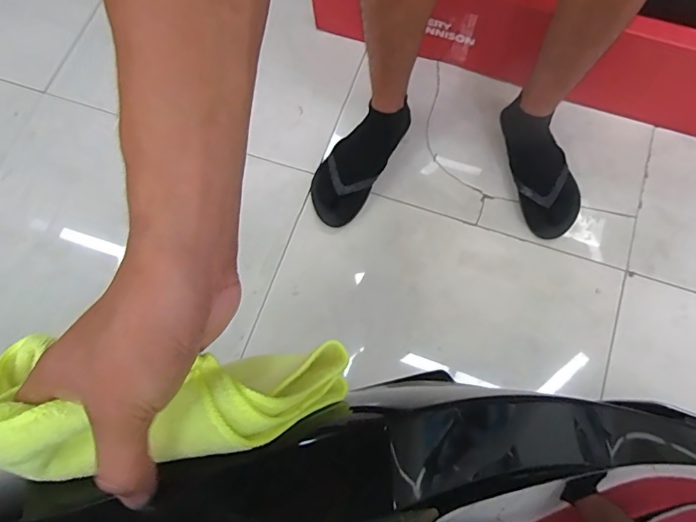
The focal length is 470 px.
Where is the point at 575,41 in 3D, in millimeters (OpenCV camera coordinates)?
(324, -311, 656)

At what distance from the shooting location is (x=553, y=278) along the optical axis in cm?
83.0

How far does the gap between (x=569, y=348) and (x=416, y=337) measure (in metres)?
0.259

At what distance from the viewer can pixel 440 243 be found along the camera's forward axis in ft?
2.872

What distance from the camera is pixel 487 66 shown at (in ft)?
3.083

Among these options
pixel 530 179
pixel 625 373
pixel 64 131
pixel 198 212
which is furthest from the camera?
pixel 64 131

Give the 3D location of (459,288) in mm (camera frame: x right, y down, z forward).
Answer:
(202, 50, 840)

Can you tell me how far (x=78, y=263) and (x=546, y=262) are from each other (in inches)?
34.29

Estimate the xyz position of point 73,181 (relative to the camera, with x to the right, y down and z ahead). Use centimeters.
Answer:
(-55.2, -16.1, 97.3)

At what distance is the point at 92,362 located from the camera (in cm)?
21.3

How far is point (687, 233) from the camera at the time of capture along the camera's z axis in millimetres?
852

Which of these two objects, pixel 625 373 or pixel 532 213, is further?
pixel 532 213

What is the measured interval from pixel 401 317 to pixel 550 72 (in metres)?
0.467

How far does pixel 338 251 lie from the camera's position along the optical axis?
34.18 inches

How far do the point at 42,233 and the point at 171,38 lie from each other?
0.886 m

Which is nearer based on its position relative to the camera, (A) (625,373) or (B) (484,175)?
(A) (625,373)

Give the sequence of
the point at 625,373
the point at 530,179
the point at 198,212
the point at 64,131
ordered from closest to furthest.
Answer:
the point at 198,212 < the point at 625,373 < the point at 530,179 < the point at 64,131

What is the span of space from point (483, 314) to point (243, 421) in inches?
24.72

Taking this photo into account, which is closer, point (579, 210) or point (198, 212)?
point (198, 212)

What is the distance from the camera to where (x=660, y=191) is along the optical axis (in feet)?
2.866

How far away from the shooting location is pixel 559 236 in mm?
854

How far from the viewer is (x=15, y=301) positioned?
881 mm

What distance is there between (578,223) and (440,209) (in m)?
0.256
